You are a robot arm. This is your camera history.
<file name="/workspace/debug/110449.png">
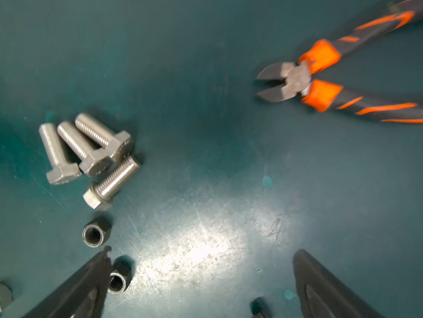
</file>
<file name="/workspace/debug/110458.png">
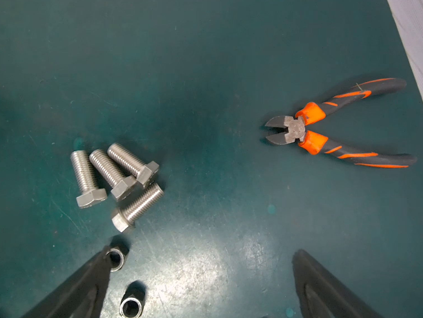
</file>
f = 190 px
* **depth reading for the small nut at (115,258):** 7.4 inches
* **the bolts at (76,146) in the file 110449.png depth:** 6.2 inches
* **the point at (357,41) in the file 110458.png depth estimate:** 9.0 inches
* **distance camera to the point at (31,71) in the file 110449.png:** 6.7 inches
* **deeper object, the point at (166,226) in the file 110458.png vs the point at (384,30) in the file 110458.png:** The point at (384,30) in the file 110458.png
